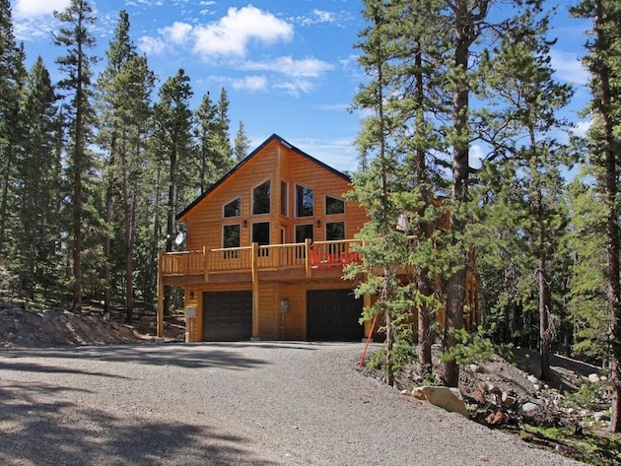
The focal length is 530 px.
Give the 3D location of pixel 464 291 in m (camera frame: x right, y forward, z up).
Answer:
(3.47, 11.84, -1.31)

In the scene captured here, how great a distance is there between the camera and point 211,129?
35861mm

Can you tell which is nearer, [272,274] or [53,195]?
[272,274]

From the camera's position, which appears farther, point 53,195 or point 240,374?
point 53,195

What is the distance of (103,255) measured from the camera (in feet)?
101

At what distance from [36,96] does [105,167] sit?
232 inches

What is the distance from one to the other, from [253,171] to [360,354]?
35.7 feet

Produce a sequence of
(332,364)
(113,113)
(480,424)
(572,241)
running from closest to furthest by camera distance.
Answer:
1. (480,424)
2. (332,364)
3. (572,241)
4. (113,113)

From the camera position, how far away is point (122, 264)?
3596 centimetres

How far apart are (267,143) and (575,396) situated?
14014mm

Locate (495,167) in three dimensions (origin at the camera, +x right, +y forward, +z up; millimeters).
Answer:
(3479, 9908, 1225)

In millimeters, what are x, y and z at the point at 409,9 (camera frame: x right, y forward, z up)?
(2205, 11697, 4979)

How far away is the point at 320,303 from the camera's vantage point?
20.4 metres

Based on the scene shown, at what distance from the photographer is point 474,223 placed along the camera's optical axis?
32.8ft

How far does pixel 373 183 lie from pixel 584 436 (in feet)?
23.7

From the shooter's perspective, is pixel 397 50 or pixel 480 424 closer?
pixel 480 424

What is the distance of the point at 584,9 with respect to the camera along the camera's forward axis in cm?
1410

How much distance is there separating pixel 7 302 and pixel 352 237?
13.8 metres

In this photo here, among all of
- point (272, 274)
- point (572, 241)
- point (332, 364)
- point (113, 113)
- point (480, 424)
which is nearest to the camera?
point (480, 424)

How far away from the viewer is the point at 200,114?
118 feet

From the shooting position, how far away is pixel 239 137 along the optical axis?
5541 centimetres

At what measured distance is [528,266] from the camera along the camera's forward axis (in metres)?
9.67

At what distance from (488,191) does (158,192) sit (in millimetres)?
36250
